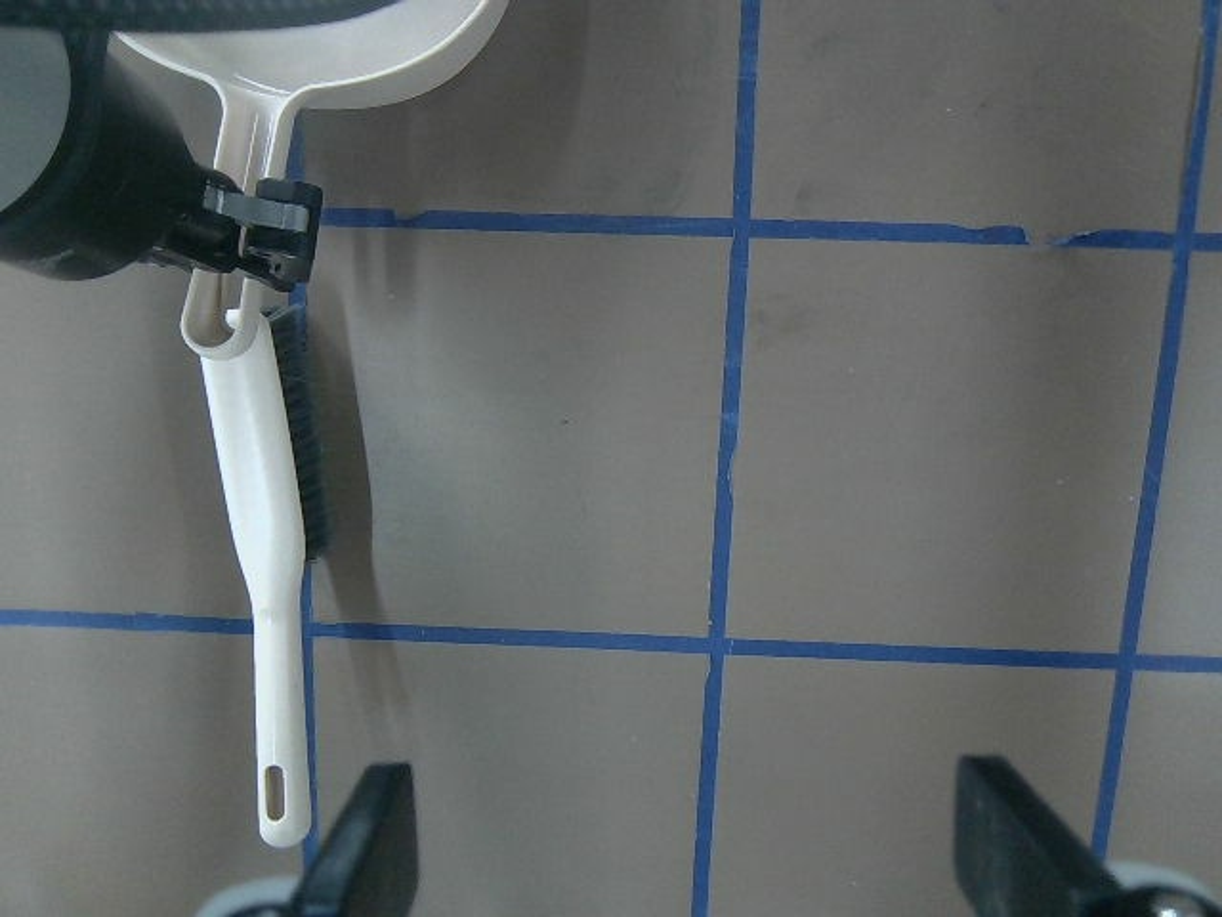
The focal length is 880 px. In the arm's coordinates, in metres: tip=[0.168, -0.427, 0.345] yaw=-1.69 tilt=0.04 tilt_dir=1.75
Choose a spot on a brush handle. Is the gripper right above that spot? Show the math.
Brush handle: at (243, 383)
Spot straight below the gripper: (663, 496)
Offset right in the picture ≈ -0.213 m
Offset up in the picture ≈ 0.069 m
Picture right, in the arm's axes = (cos(yaw), sin(yaw)) = (cos(-1.69), sin(-1.69)) = (-0.119, -0.993)
Picture up, in the arm's axes = (-sin(yaw), cos(yaw)) = (0.993, -0.119)
Move = offset right × picture right + offset up × picture up = -0.213 × (-0.119, -0.993) + 0.069 × (0.993, -0.119) = (0.094, 0.203) m
Goal = tip + move = (0.168, -0.427) + (0.094, 0.203) = (0.262, -0.224) m
Distance to move = √(0.094² + 0.203²) = 0.224 m
Lined up (within 0.02 m)? 0.224 ≥ 0.02, so no
